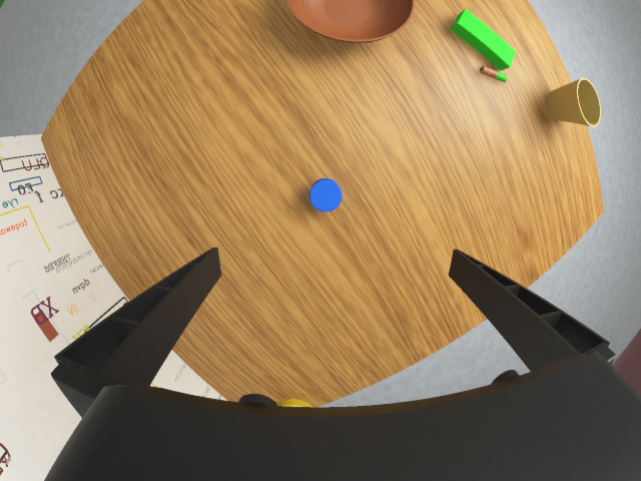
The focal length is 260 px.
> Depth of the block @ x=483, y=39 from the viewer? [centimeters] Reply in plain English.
26.0 centimeters from the camera.
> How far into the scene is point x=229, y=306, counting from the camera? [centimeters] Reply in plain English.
The camera is 42.6 centimeters from point x=229, y=306.
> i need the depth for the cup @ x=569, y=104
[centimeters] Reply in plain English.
25.0 centimeters.
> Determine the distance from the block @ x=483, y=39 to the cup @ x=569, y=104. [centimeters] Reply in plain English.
About 18.7 centimeters.
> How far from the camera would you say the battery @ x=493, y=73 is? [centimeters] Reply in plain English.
29.0 centimeters.
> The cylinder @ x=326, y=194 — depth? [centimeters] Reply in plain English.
Its depth is about 33.5 centimeters.
